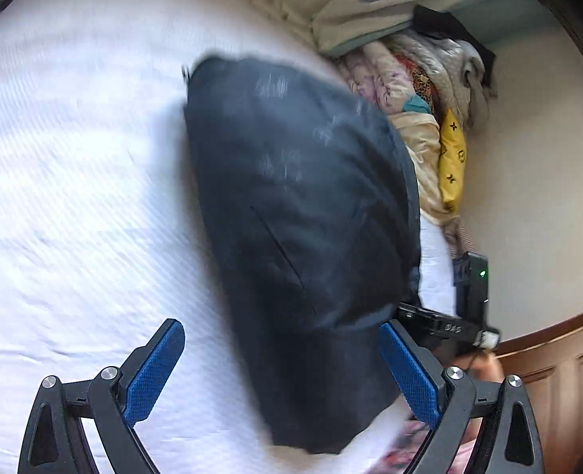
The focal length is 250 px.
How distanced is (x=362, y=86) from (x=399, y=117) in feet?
0.50

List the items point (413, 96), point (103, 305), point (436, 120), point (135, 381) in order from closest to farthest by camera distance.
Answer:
point (135, 381), point (103, 305), point (413, 96), point (436, 120)

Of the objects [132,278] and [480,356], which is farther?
[480,356]

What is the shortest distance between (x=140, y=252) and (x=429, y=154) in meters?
0.78

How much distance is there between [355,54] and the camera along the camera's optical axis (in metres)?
0.64

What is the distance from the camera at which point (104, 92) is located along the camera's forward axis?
0.566ft

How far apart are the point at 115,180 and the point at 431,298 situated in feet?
1.98

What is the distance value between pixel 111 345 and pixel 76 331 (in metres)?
0.03

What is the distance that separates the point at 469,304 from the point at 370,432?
0.22 metres

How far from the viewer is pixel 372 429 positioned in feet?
0.83

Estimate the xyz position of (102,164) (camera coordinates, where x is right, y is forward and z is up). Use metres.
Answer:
(-0.159, 0.159, 0.065)

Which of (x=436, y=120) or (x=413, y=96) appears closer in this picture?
(x=413, y=96)

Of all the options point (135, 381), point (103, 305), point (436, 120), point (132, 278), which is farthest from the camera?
point (436, 120)

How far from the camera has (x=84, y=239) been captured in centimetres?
13.5

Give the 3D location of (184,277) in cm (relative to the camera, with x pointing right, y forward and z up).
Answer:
(-8.4, 17.9, -3.1)

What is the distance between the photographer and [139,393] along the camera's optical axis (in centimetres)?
5.7

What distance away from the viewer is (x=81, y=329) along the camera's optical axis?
113 millimetres

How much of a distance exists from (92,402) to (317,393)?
128mm

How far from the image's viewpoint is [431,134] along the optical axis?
2.055 feet

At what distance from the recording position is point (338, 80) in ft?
2.02

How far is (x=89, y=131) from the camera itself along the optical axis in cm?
15.5

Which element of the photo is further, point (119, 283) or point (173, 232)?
point (173, 232)

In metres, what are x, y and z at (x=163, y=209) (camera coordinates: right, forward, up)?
(-0.106, 0.186, 0.025)
